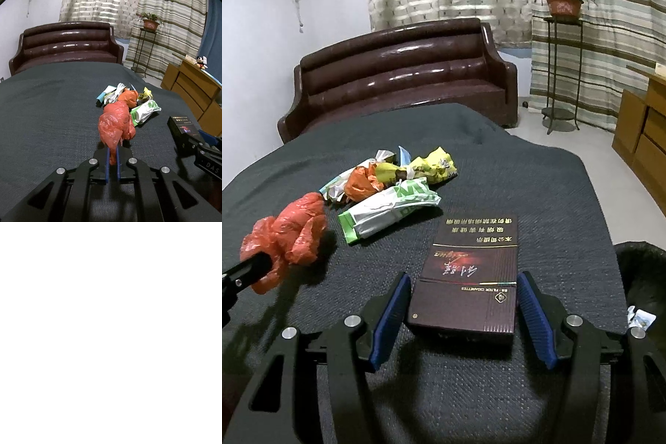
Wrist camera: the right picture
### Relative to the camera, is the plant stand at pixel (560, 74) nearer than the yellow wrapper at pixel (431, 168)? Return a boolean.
false

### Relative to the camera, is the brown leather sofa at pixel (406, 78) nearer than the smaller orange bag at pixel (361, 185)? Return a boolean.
false

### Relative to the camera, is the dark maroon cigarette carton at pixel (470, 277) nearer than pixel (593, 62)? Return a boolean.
true

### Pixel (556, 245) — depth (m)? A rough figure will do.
I'd estimate 0.15 m.

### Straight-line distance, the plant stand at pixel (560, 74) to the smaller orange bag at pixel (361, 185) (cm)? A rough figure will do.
About 195 cm, straight-line.

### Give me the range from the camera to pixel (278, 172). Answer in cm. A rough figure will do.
33 cm from the camera.

